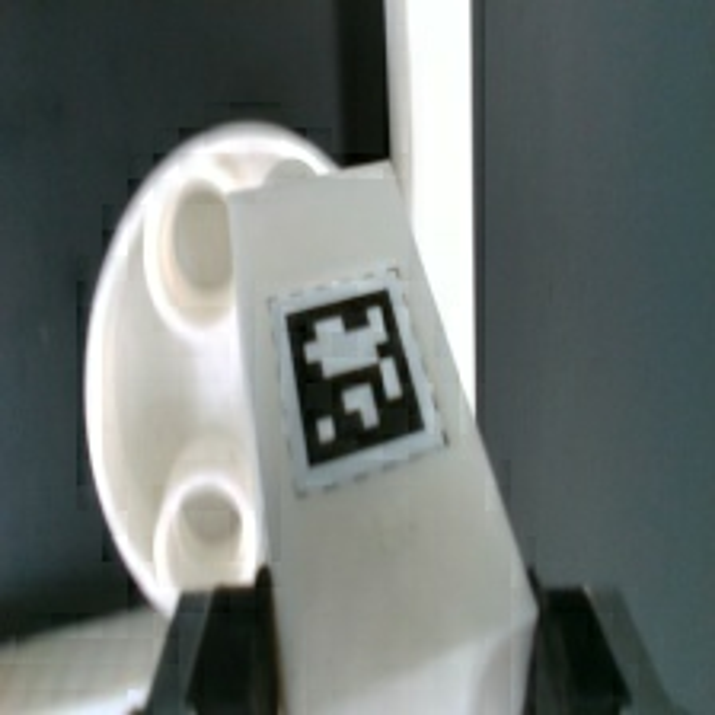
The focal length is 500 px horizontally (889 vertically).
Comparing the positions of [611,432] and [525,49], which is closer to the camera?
[525,49]

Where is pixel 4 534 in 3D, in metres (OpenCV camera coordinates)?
(-0.132, 0.038, 0.186)

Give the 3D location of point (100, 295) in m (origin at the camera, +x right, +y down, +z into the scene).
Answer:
(-0.081, -0.010, 0.156)

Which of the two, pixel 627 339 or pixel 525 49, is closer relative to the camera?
pixel 525 49

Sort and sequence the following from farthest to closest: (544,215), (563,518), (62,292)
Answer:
(563,518)
(544,215)
(62,292)

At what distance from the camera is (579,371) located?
220 mm

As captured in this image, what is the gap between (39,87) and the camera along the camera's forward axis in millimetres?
167

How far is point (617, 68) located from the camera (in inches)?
7.99

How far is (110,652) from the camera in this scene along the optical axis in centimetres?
18.6

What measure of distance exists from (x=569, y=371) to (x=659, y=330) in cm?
4.3

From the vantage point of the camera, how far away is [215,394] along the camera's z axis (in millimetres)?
189

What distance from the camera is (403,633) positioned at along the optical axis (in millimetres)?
74

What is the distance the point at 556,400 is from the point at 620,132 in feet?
0.220

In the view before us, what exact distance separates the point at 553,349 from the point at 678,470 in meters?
0.077

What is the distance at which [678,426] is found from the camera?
23.5cm

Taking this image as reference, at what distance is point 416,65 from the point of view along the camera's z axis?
15.8 cm

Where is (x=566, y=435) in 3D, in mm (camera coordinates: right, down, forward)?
(90, 21, 224)

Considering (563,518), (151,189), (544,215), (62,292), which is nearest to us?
(151,189)

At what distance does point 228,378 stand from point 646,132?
0.178m

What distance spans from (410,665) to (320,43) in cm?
14.1

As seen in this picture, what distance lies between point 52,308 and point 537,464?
0.195 metres

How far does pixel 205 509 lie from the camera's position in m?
0.198

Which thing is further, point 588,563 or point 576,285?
point 588,563
